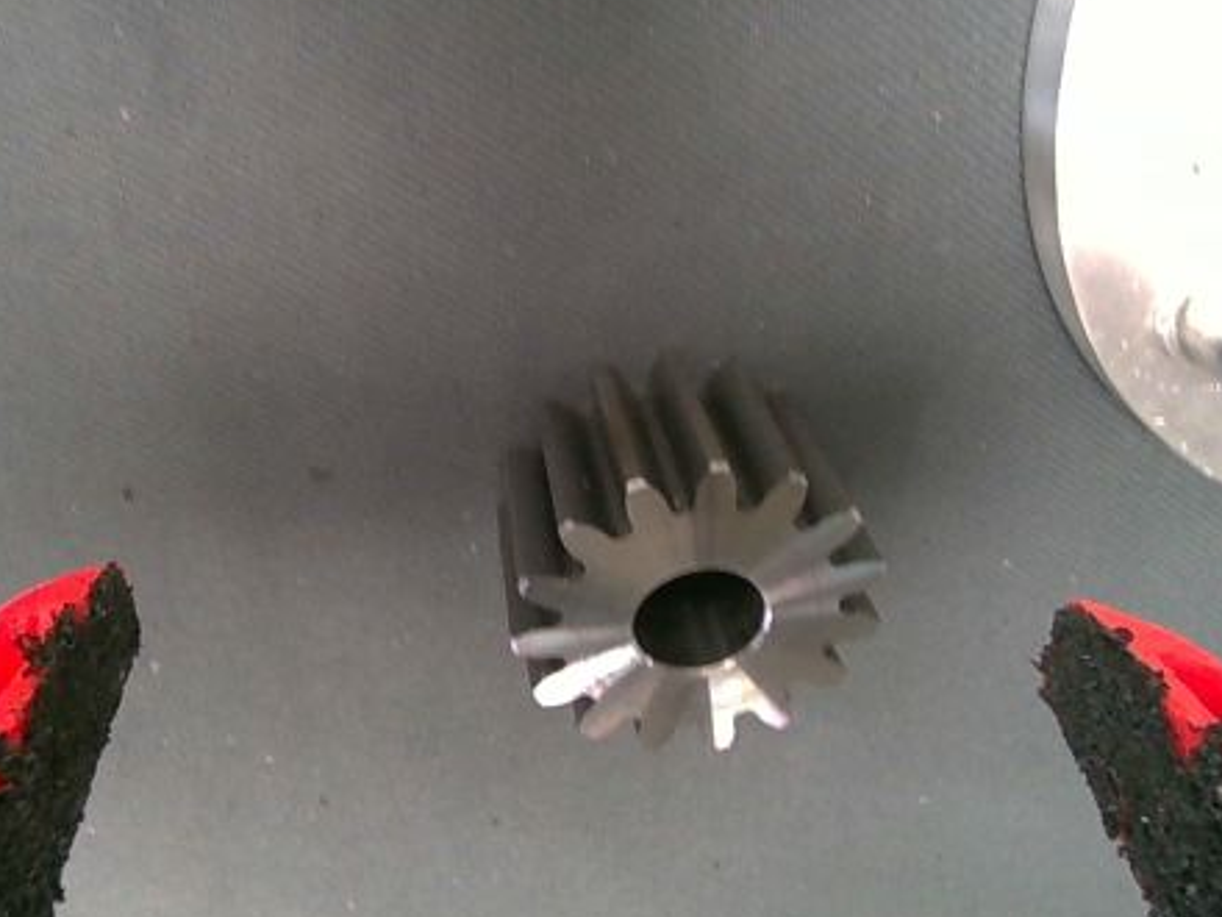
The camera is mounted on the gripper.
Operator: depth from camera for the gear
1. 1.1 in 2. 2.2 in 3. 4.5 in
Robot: 3
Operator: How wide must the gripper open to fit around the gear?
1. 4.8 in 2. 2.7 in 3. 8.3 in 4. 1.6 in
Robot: 4
